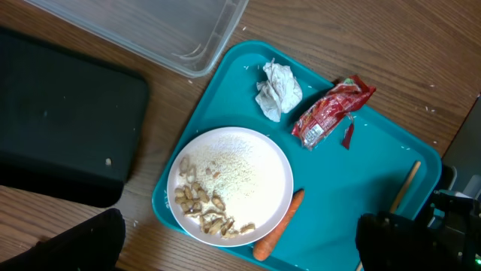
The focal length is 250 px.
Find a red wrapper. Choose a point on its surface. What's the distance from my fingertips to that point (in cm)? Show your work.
Where the fingertips would meet: pixel (238, 222), depth: about 9.5 cm
Red wrapper: pixel (344, 98), depth: about 34.8 cm
Forward = object depth - fingertip depth = 34.8 - 9.5 = 25.3 cm
Right of the fingertips: about 14.8 cm
Down from the fingertips: about -8.7 cm
Distance = sqrt(forward^2 + right^2 + down^2) = sqrt(25.3^2 + 14.8^2 + (-8.7)^2) = 30.6 cm
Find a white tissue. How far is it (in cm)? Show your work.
Position in the image: (279, 96)
Edges: (259, 104), (292, 74)
Span in pixels = sqrt((292 - 259)^2 + (104 - 74)^2) = 45 px
Physical span: about 6.0 cm
Distance from the camera = focal length * physical span / span in pixels = 250 * 6.0 / 45 = 33.3 cm
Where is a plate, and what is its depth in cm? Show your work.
Position in the image: (269, 162)
Edges: (167, 187), (292, 187)
Span in pixels = 292 - 167 = 125 px
Physical span: about 18.7 cm
Distance from the camera = focal length * physical span / span in pixels = 250 * 18.7 / 125 = 37.4 cm
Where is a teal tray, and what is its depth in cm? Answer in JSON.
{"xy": [351, 180], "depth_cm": 40.4}
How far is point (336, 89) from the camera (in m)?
0.350
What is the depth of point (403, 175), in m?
0.415
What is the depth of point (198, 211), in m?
0.368
